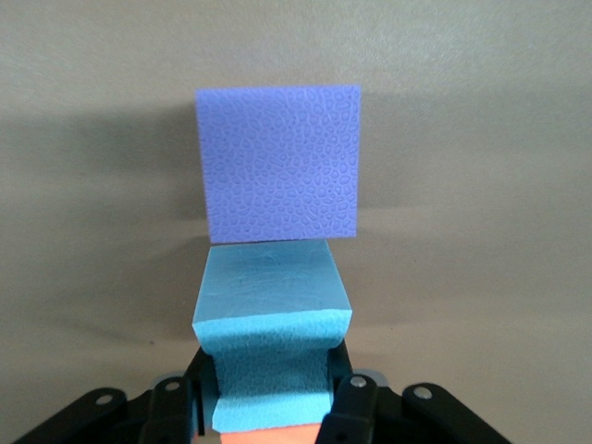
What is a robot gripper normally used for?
Grasping and moving objects
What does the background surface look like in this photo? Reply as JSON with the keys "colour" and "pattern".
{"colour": "greyish beige", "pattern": "plain"}
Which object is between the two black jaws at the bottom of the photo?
A light blue block
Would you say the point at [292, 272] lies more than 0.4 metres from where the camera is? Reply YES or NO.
NO
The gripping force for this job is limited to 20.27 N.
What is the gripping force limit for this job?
The gripping force limit is 20.27 N.
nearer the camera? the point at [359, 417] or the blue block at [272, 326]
I'd say the point at [359, 417].
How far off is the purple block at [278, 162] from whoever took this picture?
About 0.140 metres.
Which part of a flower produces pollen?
The anther
